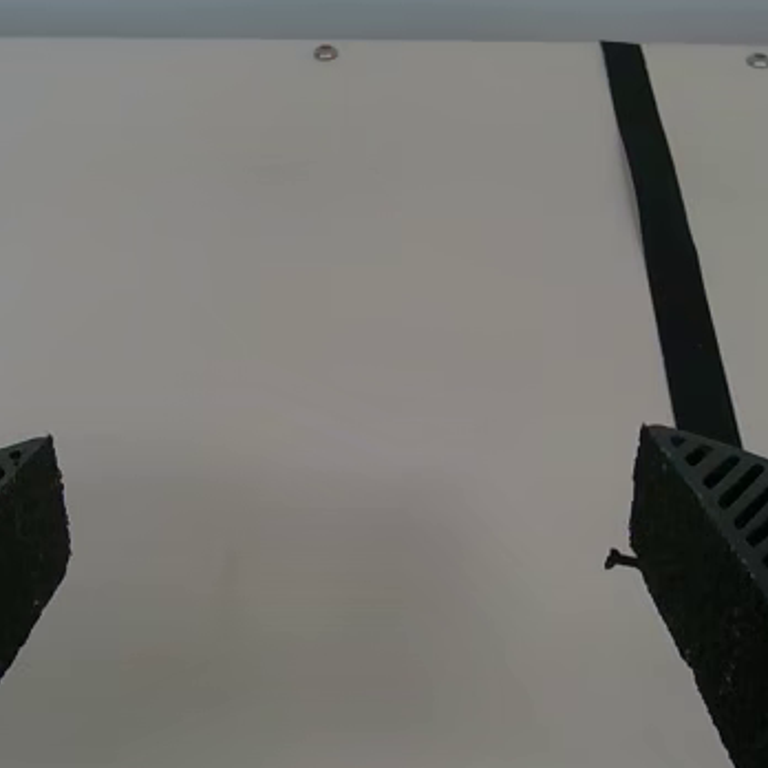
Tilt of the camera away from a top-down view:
42 deg
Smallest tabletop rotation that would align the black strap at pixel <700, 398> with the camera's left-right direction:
87 deg
